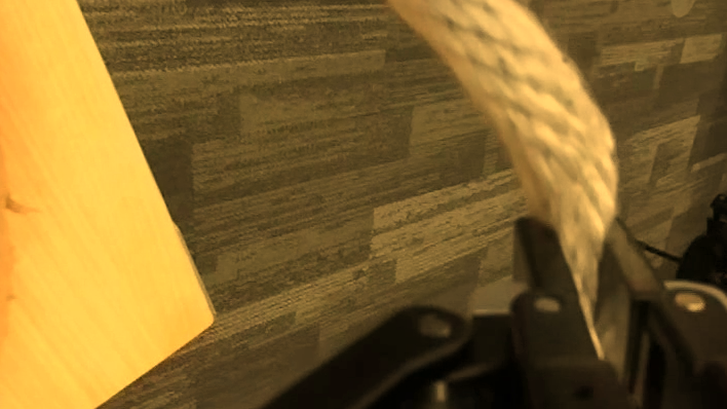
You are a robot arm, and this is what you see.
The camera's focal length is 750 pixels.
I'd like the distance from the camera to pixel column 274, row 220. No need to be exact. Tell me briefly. About 165 cm.
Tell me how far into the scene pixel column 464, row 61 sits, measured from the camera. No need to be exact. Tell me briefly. 15 cm, roughly.
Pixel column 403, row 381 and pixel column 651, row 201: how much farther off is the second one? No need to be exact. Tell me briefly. About 279 cm further away.
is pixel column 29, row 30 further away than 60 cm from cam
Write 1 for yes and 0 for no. 0
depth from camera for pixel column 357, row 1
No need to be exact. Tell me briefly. 160 cm from the camera.
